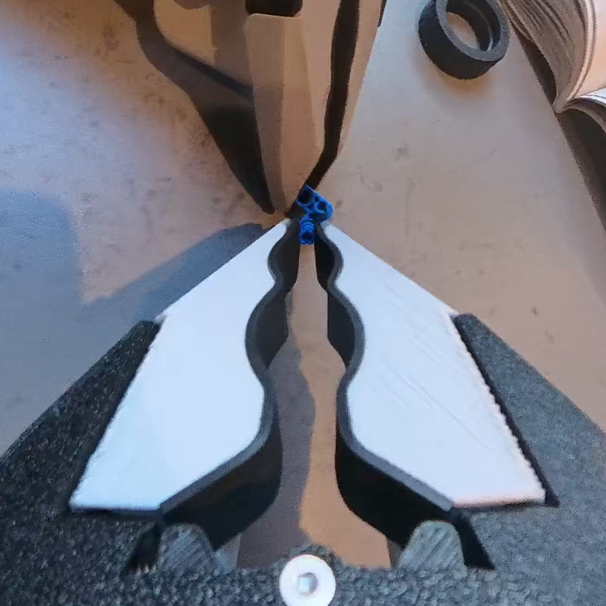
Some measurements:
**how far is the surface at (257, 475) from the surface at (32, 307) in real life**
about 10.6 centimeters

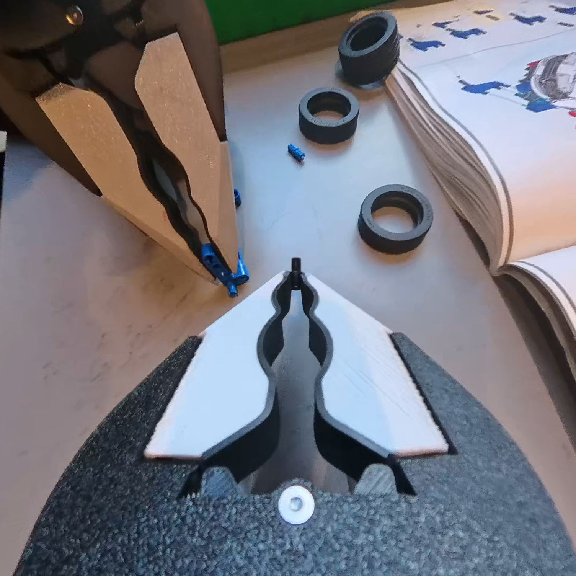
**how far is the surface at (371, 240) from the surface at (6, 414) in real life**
about 21.9 centimeters

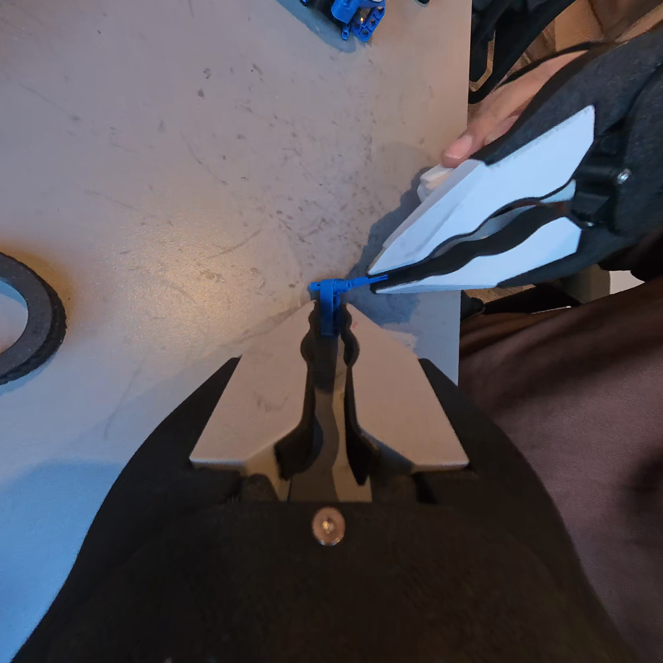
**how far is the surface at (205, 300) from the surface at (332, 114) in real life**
about 15.3 centimeters

